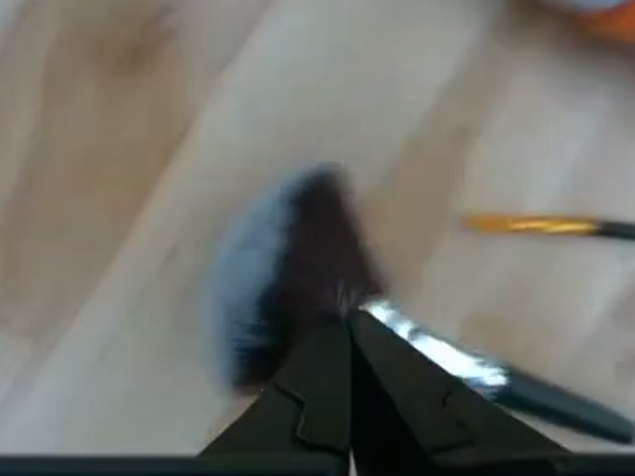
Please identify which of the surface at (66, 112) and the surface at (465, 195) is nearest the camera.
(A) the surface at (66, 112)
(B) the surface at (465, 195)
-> A
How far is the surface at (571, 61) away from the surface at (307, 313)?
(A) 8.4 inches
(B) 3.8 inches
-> B
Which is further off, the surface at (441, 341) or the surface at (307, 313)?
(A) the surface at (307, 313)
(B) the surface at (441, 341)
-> B
